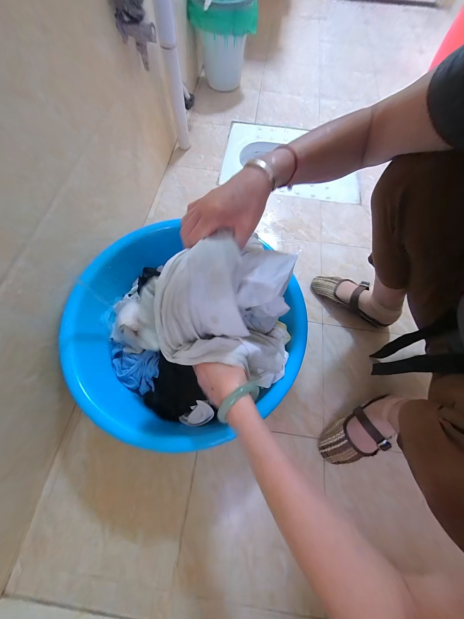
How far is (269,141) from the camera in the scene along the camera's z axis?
36.56 inches

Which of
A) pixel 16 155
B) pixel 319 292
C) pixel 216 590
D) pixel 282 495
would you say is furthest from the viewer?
pixel 319 292

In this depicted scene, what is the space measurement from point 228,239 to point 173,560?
0.616 meters

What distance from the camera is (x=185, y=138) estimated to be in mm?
867

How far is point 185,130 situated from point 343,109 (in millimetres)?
792

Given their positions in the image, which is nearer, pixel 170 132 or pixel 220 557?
pixel 220 557

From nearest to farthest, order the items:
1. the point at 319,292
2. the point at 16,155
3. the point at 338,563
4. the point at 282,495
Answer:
the point at 338,563, the point at 282,495, the point at 16,155, the point at 319,292

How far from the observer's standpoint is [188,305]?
0.920 ft

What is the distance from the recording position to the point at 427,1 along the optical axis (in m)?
1.382

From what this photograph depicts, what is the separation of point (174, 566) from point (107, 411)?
0.344 meters

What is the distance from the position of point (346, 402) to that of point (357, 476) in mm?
156

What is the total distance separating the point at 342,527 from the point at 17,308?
526 millimetres

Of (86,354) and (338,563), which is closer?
(338,563)

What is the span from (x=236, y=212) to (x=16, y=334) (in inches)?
16.52

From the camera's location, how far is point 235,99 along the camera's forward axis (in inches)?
39.90

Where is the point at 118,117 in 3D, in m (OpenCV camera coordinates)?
(-0.285, -0.484, 0.534)

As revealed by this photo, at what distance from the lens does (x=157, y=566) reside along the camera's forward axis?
41.8 centimetres

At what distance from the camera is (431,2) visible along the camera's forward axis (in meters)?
1.397

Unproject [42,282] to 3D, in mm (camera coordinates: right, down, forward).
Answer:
(-344, -48, 386)

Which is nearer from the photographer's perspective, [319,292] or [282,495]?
[282,495]

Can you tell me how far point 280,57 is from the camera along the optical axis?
1.127m

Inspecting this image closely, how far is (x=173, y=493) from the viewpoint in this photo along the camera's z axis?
17.97 inches

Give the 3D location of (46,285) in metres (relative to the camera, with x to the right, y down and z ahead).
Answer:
(-0.344, -0.044, 0.394)
